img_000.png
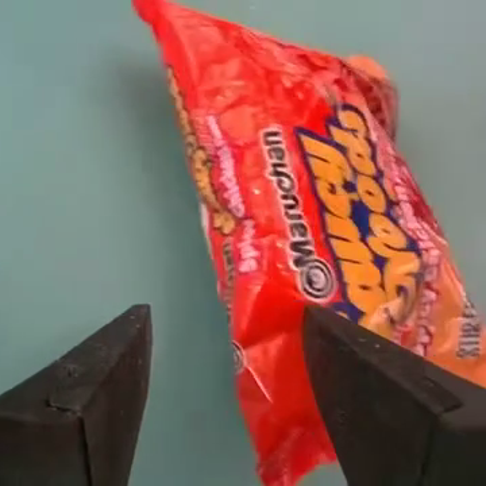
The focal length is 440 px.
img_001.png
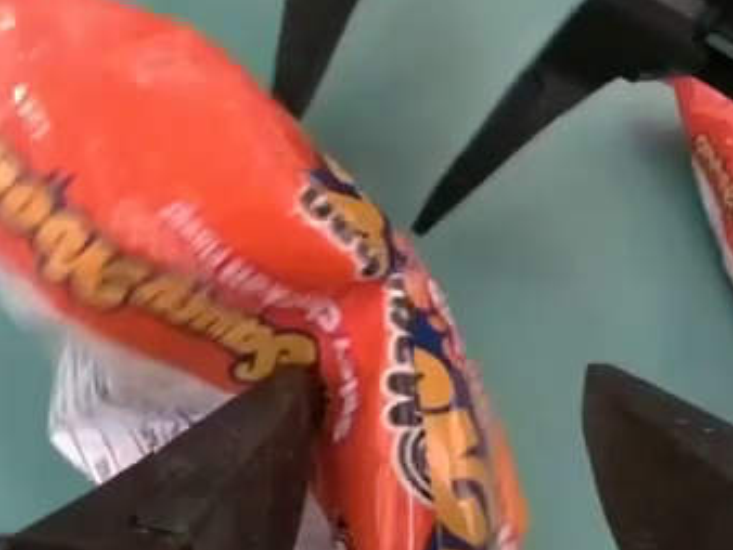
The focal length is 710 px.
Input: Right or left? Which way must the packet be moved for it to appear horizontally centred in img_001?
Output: right
